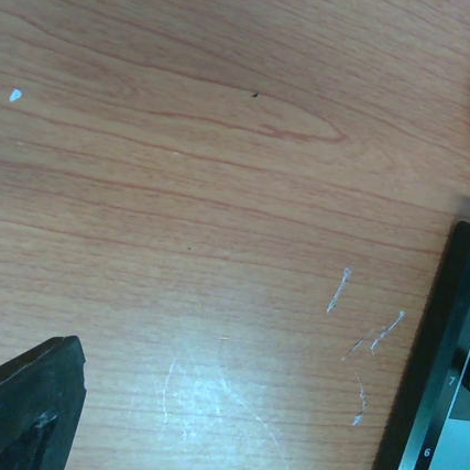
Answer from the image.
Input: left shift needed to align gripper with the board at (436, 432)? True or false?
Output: False
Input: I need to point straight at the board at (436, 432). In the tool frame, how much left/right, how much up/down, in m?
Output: Move the gripper 0.063 meters to the right and 0.084 meters down.
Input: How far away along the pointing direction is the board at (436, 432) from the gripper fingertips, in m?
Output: I'd say 0.048 meters.
